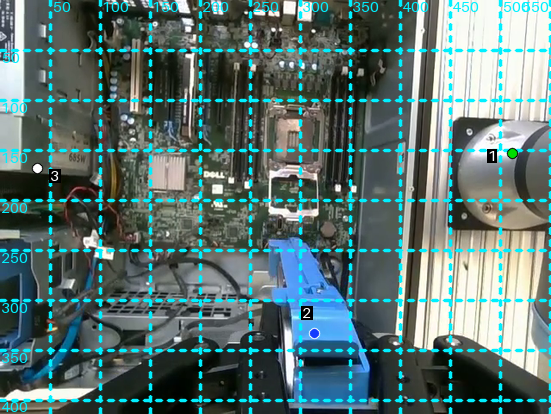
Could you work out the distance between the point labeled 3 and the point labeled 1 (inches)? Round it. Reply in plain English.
Approximately 20 inches.

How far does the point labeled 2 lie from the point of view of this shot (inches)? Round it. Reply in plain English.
Maybe 4 inches.

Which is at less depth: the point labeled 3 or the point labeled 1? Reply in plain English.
Going with the point labeled 3.

